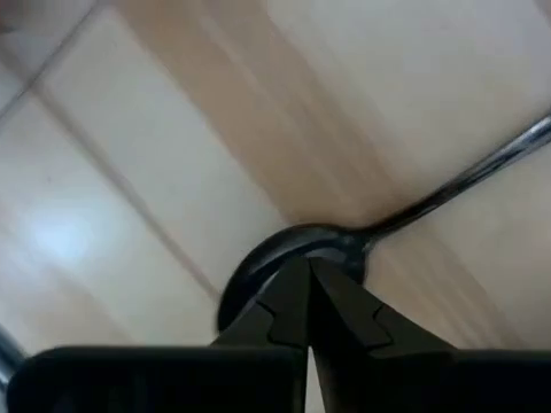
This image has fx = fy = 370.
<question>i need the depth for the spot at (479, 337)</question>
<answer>0.127m</answer>
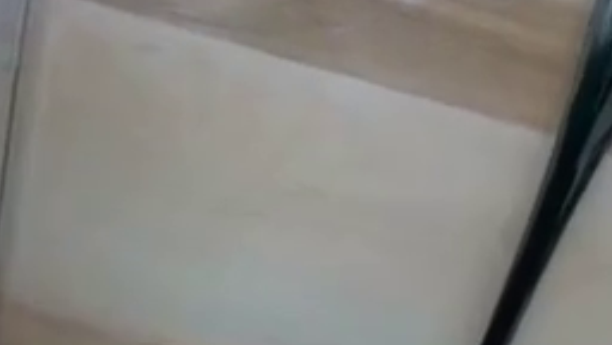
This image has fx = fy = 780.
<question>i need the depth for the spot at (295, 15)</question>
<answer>0.129m</answer>
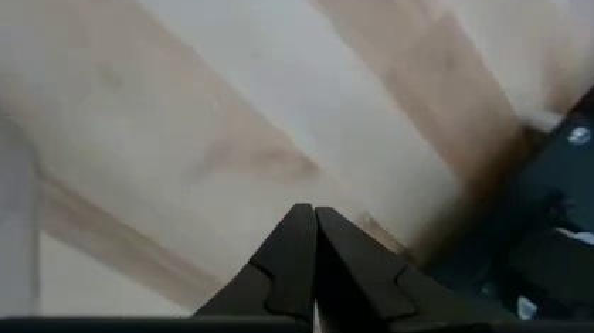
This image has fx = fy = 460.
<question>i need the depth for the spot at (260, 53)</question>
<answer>0.173m</answer>
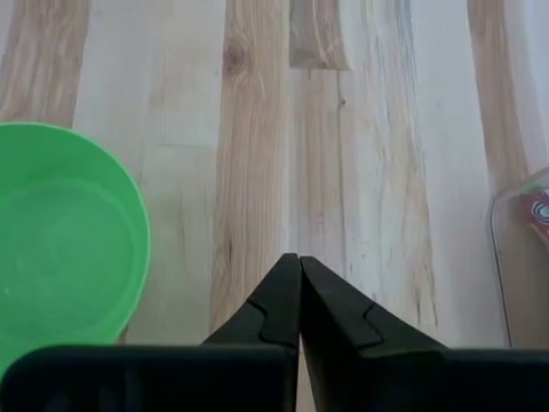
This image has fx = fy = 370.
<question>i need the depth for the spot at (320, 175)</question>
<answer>0.232m</answer>
